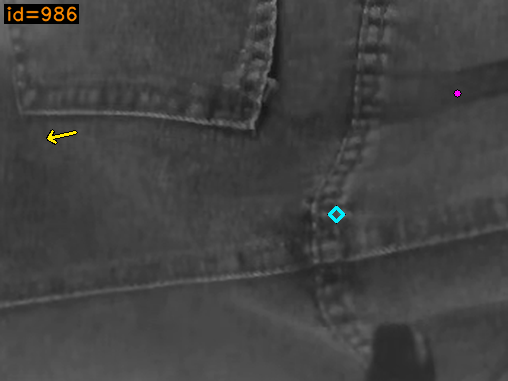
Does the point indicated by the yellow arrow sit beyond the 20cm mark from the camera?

yes

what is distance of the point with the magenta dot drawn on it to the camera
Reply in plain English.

Estimated at 26cm.

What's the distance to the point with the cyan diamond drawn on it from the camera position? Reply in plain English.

It's about 24cm away.

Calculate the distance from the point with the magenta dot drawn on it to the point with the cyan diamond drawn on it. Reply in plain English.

That's roughly 5cm.

